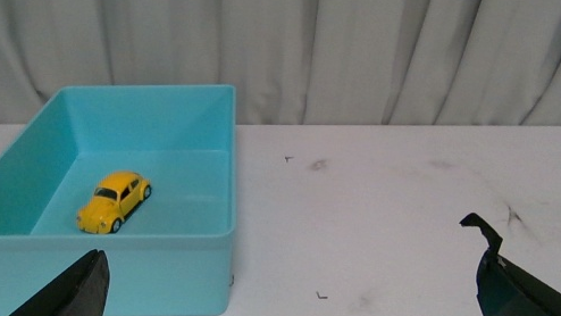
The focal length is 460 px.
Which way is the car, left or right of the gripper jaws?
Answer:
Left, judging by the image.
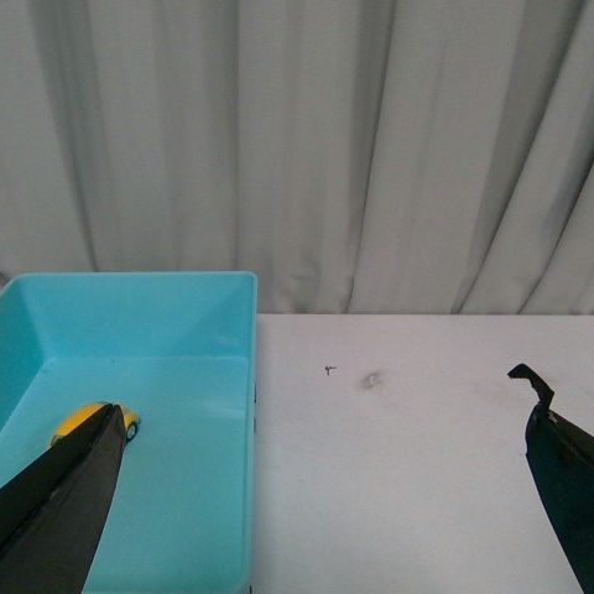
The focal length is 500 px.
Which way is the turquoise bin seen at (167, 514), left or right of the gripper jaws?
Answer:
Left, judging by the image.
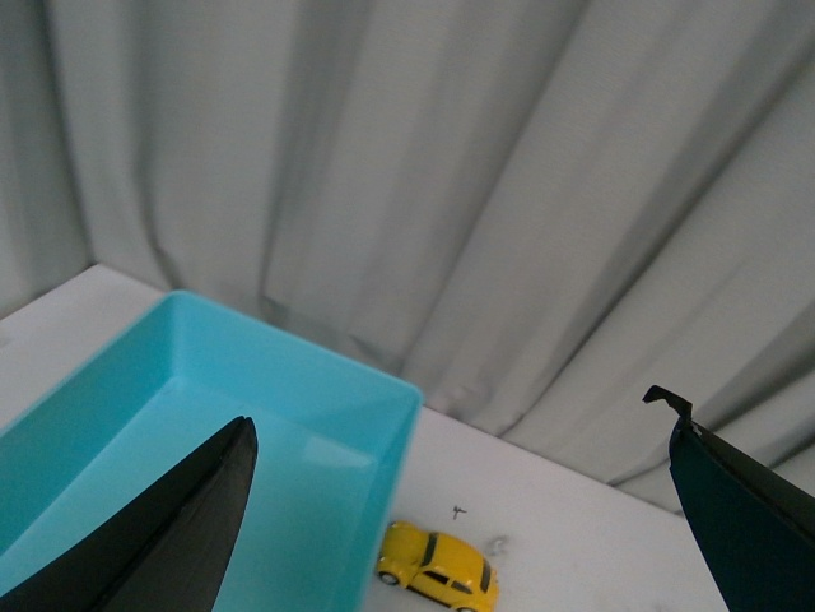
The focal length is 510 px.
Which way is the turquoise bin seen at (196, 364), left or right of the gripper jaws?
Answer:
Left, judging by the image.
